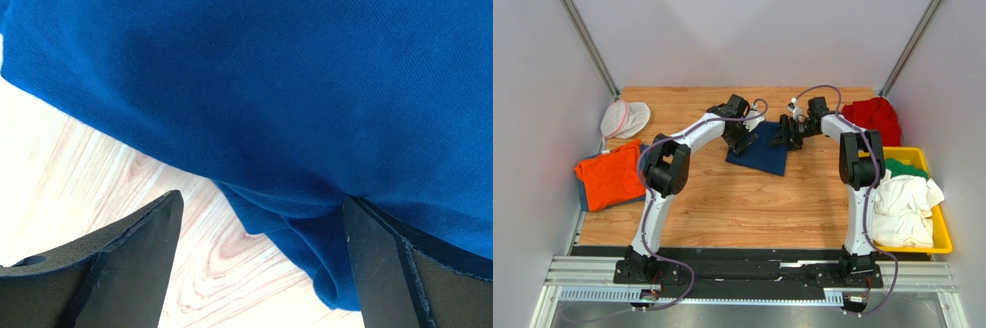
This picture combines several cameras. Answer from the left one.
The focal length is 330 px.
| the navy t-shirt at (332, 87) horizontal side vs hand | right |
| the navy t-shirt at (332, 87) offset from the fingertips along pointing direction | 24 mm |
